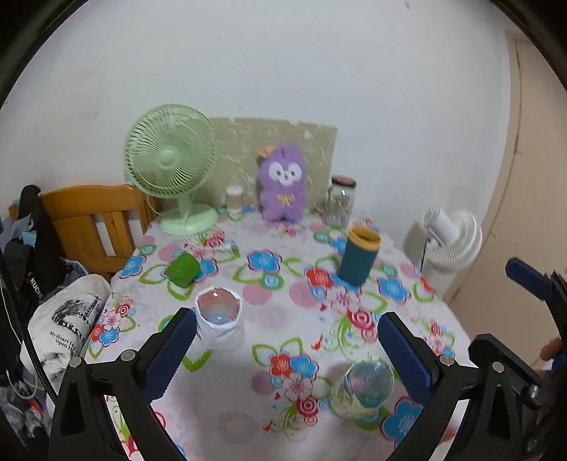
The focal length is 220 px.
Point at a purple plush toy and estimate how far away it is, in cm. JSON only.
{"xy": [282, 173], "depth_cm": 59.1}
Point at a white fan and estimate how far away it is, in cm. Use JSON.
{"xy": [455, 232], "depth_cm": 68.3}
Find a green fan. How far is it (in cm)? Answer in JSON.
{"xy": [170, 148], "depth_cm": 37.1}
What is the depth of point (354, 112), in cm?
58.7
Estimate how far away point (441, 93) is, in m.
0.547
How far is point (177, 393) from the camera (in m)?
0.216
